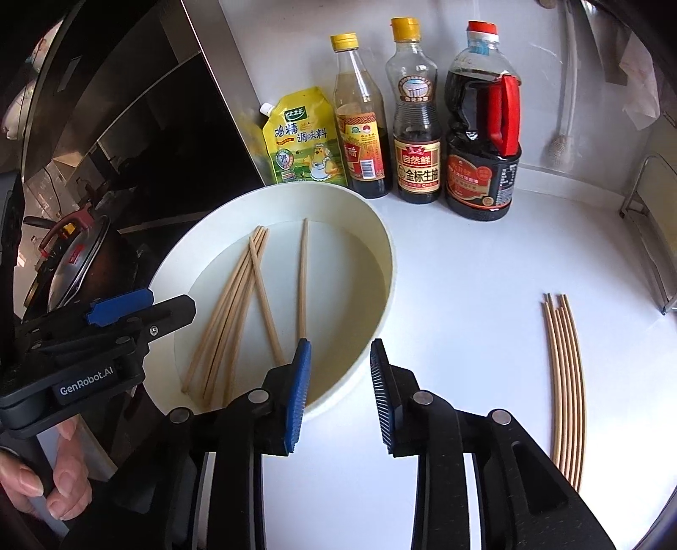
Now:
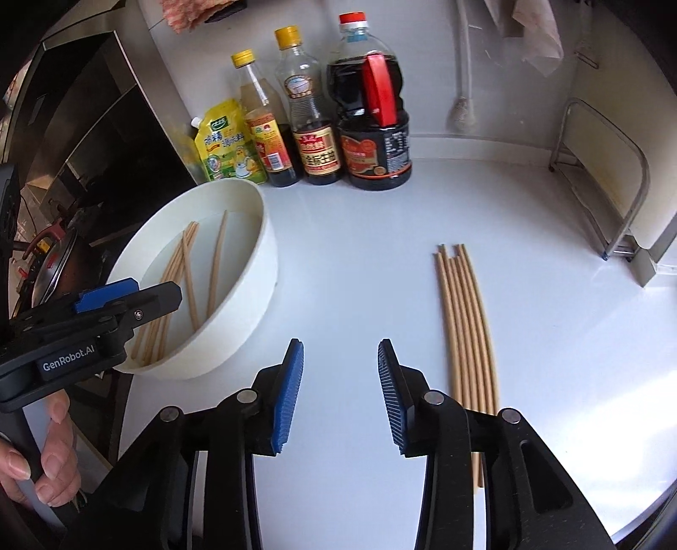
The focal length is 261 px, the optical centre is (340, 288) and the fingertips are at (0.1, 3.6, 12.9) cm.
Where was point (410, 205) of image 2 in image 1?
[508, 241]
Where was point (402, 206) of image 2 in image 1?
[500, 241]
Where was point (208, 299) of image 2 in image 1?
[296, 321]
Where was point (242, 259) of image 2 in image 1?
[335, 278]
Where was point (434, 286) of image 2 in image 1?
[542, 335]
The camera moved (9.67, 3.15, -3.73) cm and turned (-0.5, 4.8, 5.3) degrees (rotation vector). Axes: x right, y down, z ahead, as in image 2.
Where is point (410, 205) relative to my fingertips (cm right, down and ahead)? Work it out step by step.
Same point in image 1: (508, 241)
Lens distortion: too large to triangulate
Depth by eye ≈ 33.1 cm
Right of the camera ≈ 9.5 cm
Down from the camera ≈ -11.2 cm
Offset = (right, down, depth) - fingertips = (9.5, -11.2, 33.1) - (0.1, 3.6, 12.9) = (9.4, -14.8, 20.2) cm
Between the fingers? no
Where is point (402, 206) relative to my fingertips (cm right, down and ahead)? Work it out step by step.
Same point in image 1: (500, 241)
Lens distortion: too large to triangulate
Depth by eye ≈ 33.2 cm
Right of the camera ≈ 8.3 cm
Down from the camera ≈ -11.0 cm
Offset = (right, down, depth) - fingertips = (8.3, -11.0, 33.2) - (0.1, 3.6, 12.9) = (8.2, -14.6, 20.3) cm
Between the fingers? no
